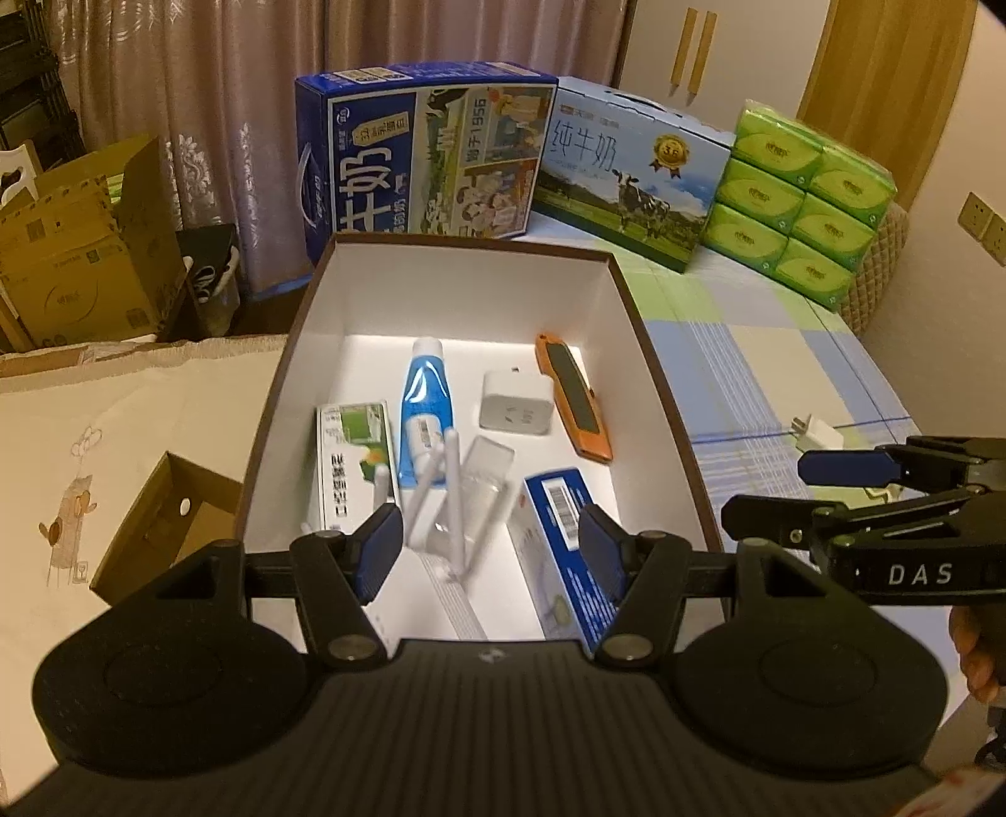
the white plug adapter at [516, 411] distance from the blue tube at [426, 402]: 74 mm
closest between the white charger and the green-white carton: The green-white carton
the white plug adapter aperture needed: 58 mm
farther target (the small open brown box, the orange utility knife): The small open brown box
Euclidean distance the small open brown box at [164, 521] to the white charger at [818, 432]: 785 mm
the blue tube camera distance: 383 mm
